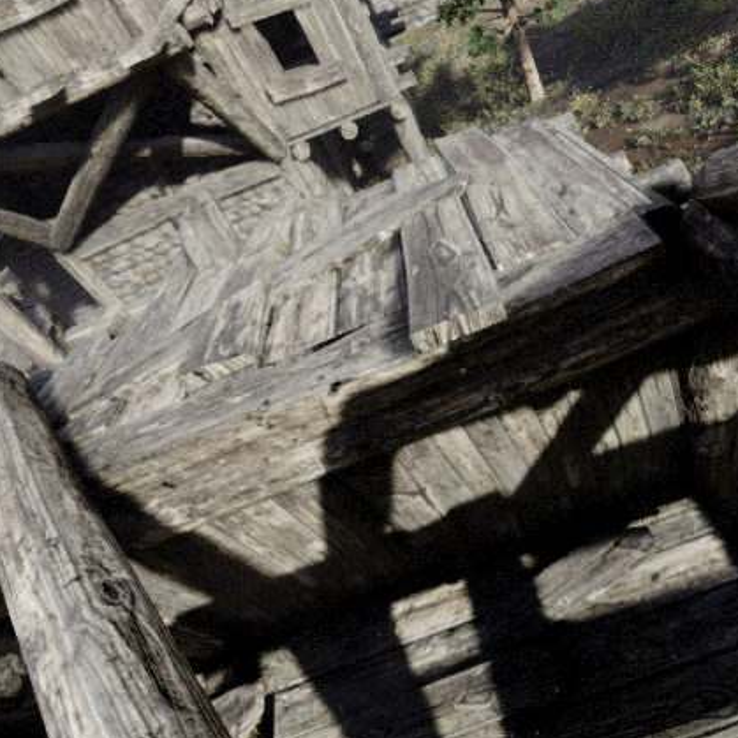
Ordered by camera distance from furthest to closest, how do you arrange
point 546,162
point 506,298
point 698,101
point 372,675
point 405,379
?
point 698,101 → point 372,675 → point 546,162 → point 405,379 → point 506,298

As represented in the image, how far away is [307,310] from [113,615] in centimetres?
203

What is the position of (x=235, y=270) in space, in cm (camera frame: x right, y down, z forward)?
(-108, -83, 479)

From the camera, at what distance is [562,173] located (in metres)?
3.76

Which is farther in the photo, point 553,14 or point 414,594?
point 553,14

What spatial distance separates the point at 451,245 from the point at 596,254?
90cm

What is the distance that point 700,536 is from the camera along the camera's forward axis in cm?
457

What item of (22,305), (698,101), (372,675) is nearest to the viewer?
(372,675)

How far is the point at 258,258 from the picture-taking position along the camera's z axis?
475 cm

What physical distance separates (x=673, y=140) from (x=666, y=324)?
8.02 meters

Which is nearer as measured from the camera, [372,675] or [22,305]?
[372,675]

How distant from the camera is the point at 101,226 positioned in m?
11.5

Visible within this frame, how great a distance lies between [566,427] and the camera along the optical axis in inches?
156

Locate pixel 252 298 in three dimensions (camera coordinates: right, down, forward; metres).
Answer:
(-0.78, -0.50, 4.01)

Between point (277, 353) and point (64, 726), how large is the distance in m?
1.96

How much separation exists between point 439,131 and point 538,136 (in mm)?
11368

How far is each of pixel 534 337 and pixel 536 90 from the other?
1177 cm

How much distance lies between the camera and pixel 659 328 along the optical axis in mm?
3068

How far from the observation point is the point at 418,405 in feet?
11.2

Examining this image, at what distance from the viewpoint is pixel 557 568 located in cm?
482

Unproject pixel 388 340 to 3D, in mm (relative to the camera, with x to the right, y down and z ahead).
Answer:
(127, -171, 3230)

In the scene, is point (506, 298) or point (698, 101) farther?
point (698, 101)

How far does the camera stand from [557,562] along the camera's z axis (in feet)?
15.9
